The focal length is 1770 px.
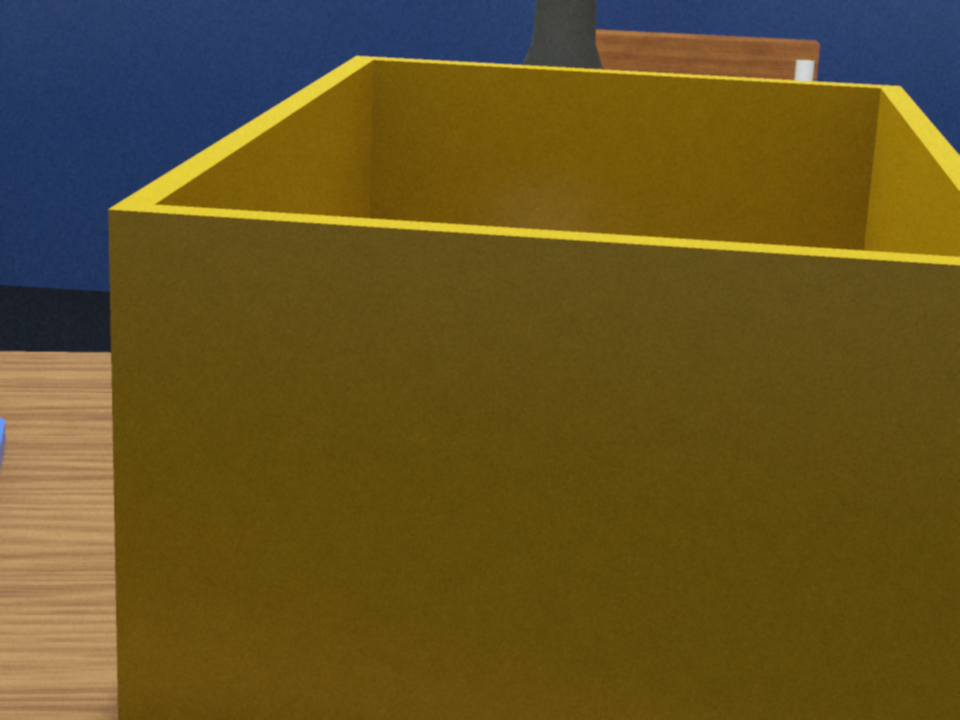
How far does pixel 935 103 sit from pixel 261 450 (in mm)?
3849

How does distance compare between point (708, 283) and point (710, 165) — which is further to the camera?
point (710, 165)

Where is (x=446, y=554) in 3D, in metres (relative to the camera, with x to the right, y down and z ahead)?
(-0.010, 0.056, 0.513)

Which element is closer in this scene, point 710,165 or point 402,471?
point 402,471

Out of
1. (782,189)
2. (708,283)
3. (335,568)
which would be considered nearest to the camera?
(708,283)

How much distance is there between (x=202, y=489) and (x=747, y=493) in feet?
0.52

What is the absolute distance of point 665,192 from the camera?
849 mm

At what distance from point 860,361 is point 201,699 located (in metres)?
0.22

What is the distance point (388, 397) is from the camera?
0.50 m

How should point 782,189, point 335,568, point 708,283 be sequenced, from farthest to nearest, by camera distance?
point 782,189 → point 335,568 → point 708,283

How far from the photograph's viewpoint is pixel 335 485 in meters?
0.51

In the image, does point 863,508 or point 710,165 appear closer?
point 863,508

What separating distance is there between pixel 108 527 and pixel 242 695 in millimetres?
202

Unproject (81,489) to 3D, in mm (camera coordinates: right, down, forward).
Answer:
(-170, 55, 756)

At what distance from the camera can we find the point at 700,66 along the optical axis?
9.029 feet

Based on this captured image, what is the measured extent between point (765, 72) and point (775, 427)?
2.33m

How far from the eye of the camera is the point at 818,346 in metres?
0.48

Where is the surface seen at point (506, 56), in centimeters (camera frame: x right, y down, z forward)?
(6.3, -71.9, 419.0)

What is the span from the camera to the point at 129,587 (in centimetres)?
52.8

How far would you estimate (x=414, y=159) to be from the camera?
859 mm

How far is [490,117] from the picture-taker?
84.9 cm

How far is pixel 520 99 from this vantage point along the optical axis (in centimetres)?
84.5

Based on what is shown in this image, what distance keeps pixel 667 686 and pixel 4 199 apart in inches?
161.26
